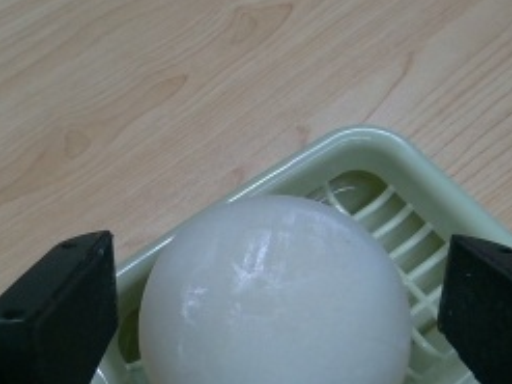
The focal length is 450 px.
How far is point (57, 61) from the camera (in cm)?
21.5
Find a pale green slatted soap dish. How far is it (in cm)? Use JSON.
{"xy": [361, 171], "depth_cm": 15.1}
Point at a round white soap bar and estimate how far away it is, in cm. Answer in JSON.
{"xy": [274, 322], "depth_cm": 9.9}
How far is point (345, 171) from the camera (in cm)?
15.1
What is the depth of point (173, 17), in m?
0.222
